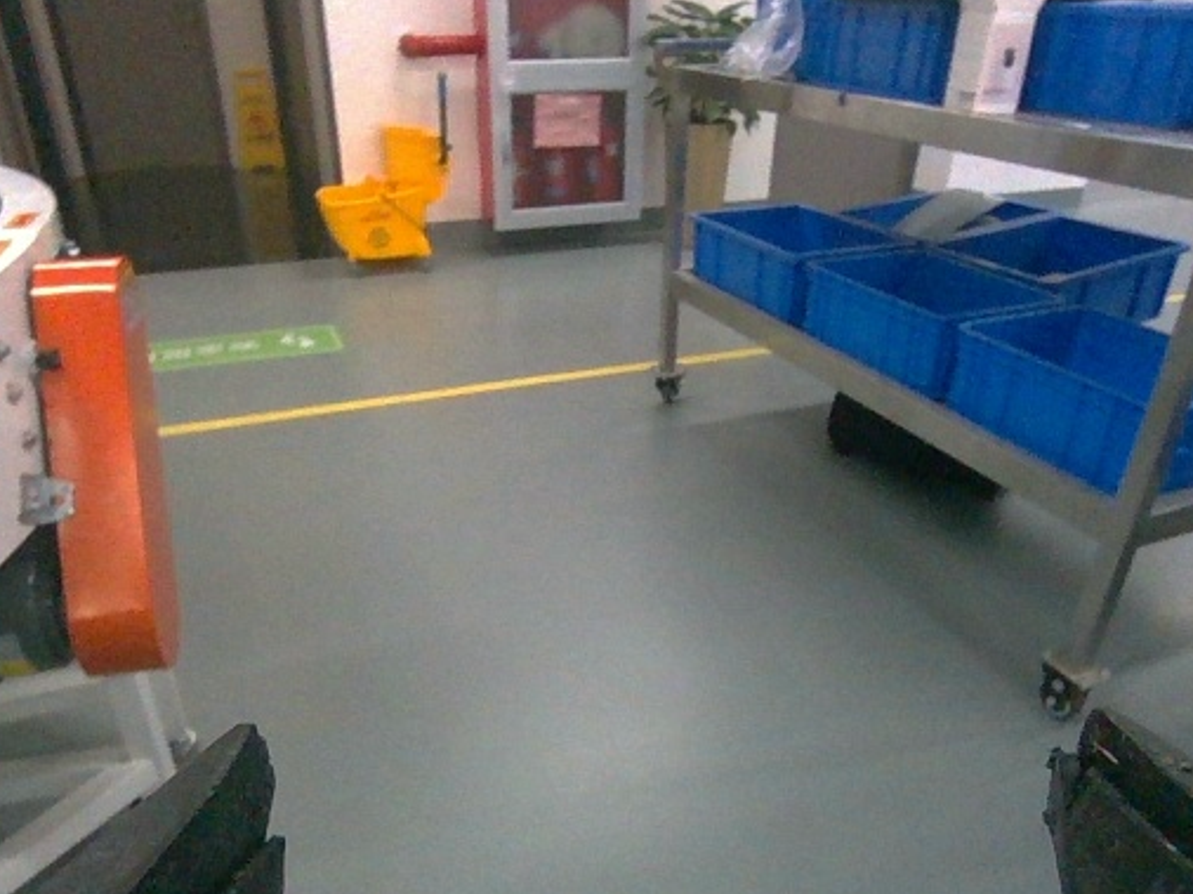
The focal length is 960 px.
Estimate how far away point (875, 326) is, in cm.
194.2
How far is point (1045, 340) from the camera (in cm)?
185.4
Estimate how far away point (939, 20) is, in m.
1.771
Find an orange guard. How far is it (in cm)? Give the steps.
Position in the image: (104, 463)
Endpoints: (82, 257), (129, 670)
Span in the image = sqrt((129 - 82)^2 + (670 - 257)^2) = 416 px
Physical span: about 43.4 cm
Depth = focal length * physical span / span in the image = 960 * 43.4 / 416 = 100.2 cm
